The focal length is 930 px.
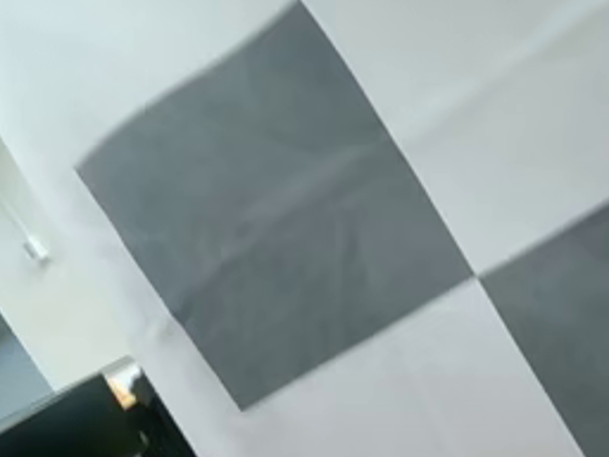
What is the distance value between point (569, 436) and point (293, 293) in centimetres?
15.2

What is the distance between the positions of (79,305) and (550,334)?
4.084 metres

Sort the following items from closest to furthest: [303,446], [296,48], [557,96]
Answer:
[557,96]
[296,48]
[303,446]

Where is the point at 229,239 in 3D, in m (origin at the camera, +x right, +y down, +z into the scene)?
(-0.037, 0.006, 0.475)

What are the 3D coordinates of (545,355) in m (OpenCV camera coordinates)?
(0.112, 0.059, 0.418)

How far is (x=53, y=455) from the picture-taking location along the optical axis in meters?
3.077

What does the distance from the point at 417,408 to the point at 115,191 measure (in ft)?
0.628

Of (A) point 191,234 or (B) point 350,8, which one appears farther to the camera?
(A) point 191,234

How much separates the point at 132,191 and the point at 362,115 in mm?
132

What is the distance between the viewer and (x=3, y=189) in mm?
4355

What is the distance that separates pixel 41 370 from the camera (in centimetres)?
450.7

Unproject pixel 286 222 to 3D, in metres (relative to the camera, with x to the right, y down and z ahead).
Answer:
(-0.008, -0.002, 0.460)

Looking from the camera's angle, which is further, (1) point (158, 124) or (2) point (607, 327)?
(1) point (158, 124)

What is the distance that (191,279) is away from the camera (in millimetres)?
489

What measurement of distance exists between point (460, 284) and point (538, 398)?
2.57 inches

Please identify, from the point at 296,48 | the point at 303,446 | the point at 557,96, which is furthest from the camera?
the point at 303,446

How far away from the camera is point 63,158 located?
50.1 cm

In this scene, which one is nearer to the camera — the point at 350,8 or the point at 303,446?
the point at 350,8

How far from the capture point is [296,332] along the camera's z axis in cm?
46.9

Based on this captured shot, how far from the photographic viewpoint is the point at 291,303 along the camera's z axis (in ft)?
1.535

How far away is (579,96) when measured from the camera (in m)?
0.391

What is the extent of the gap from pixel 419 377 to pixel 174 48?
19.6cm

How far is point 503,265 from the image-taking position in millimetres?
420
